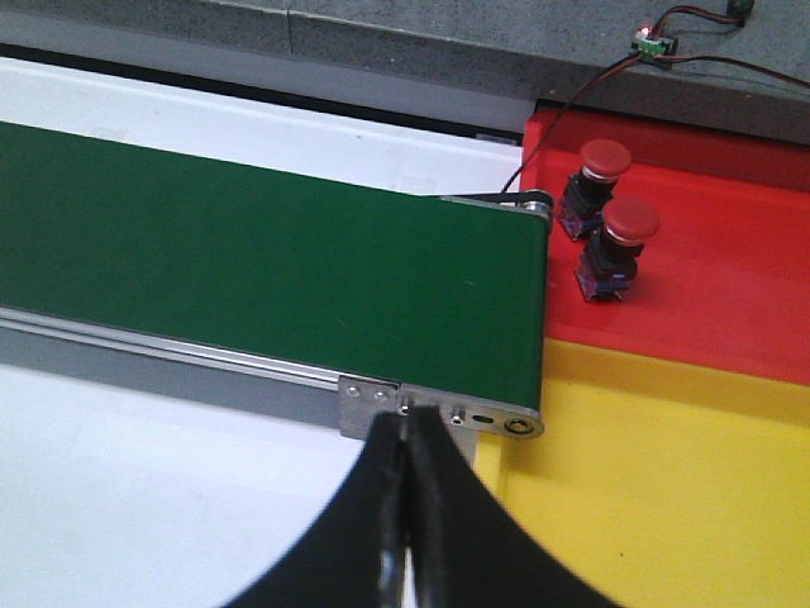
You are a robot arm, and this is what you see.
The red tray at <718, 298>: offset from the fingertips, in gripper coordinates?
right: 23.7 cm, down: 10.4 cm and forward: 35.1 cm
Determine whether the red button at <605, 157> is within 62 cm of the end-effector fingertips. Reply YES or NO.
YES
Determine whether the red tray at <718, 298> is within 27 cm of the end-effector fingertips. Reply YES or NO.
NO
